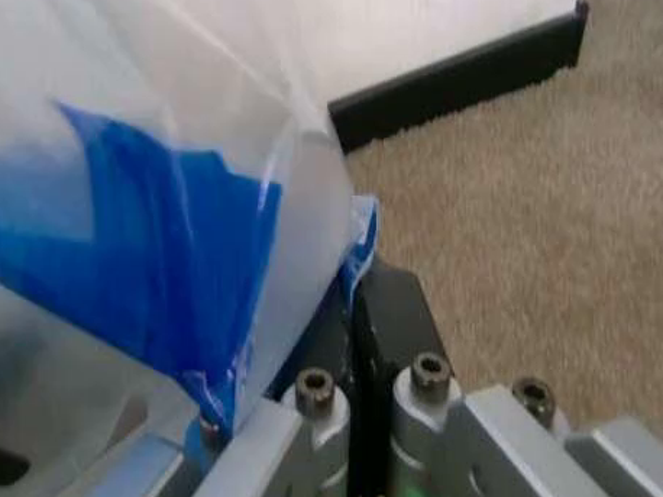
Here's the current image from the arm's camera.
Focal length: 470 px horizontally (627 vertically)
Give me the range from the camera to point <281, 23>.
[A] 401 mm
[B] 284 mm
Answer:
A
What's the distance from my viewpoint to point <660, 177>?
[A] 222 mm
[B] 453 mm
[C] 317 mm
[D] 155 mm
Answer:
B
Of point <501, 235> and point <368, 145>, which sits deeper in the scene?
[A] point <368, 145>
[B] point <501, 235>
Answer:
A
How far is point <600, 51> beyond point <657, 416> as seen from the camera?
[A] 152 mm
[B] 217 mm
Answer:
B
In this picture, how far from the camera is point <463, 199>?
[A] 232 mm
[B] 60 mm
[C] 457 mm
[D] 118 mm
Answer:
C
